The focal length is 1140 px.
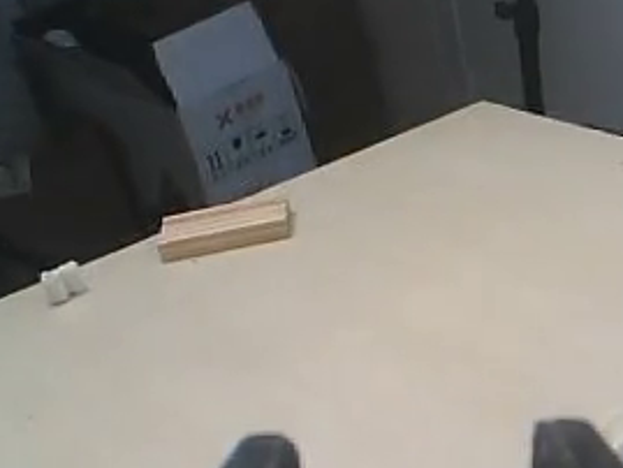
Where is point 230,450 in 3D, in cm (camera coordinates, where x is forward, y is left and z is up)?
(69.5, 4.8, -13.0)

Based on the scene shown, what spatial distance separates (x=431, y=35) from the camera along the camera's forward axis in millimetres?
1947

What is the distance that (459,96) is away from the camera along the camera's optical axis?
1946mm

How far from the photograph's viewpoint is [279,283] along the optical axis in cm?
88.3

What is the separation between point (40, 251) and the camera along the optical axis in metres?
1.84

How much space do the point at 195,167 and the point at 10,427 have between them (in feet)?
3.25

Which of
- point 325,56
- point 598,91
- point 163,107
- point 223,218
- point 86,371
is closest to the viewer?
point 86,371

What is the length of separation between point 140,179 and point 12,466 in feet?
3.89

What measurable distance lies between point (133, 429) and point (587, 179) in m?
0.42

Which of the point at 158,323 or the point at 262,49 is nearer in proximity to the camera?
the point at 158,323

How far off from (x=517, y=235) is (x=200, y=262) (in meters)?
0.27

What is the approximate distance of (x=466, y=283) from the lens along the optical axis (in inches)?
32.05

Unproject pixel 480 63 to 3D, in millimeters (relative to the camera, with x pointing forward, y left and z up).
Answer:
(1864, -279, 282)

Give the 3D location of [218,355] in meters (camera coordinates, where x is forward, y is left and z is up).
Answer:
(0.803, 0.064, -0.084)

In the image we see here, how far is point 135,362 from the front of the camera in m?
0.82

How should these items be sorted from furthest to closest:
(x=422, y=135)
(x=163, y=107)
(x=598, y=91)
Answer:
(x=163, y=107) > (x=598, y=91) > (x=422, y=135)

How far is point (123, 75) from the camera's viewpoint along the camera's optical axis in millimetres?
1806

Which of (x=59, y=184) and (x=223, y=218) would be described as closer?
(x=223, y=218)

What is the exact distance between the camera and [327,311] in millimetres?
823

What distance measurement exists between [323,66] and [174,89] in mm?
429

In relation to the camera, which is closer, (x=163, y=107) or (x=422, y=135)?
(x=422, y=135)

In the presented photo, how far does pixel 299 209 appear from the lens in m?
1.01

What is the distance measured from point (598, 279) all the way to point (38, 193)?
1.29 meters
